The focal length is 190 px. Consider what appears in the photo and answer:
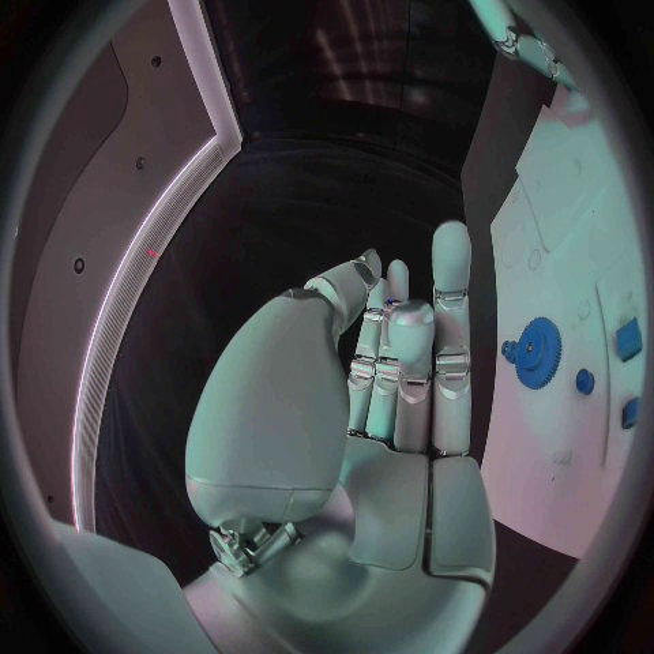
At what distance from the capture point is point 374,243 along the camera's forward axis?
2.115 ft

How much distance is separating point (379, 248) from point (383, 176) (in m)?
0.373

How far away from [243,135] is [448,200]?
1.716 metres

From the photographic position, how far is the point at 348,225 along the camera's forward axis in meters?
0.692

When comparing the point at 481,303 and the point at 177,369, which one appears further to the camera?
the point at 177,369

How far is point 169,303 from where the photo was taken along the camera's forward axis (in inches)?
32.21

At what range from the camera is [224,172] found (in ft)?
3.751

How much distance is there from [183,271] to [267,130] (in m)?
1.091

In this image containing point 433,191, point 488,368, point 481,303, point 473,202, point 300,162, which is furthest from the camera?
point 300,162

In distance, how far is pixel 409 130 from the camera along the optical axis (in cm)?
71.2

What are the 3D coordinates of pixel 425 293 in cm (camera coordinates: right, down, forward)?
(31.8, -8.7, 55.1)

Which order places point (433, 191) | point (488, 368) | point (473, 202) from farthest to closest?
point (433, 191) > point (473, 202) > point (488, 368)

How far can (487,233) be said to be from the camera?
258 millimetres

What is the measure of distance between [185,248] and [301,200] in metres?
0.800

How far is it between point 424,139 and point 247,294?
1085 mm

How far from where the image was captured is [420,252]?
59.6 centimetres

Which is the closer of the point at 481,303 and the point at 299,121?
the point at 481,303

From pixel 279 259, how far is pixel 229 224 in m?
0.454

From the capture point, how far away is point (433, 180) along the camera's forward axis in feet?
2.278

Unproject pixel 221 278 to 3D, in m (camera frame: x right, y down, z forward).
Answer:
(-0.497, -0.179, 0.762)

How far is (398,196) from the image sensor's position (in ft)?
2.270

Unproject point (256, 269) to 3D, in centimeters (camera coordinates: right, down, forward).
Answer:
(-30.0, -19.4, 72.4)

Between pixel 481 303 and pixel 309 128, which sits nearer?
pixel 481 303
